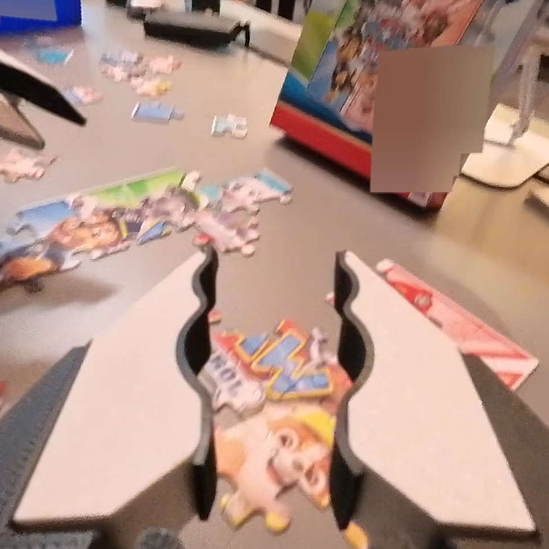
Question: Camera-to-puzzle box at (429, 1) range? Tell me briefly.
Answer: Roughly 35.5cm from the viewpoint.

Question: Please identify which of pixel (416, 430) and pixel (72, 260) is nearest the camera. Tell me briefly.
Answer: Going with pixel (416, 430).

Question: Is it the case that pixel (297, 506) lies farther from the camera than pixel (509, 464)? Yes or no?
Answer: yes

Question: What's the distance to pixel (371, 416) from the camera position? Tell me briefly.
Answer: 7.7cm or so.

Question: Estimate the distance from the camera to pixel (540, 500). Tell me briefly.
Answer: Maybe 6.4cm.

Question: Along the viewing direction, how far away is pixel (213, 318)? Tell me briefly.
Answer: Maybe 27.1cm.

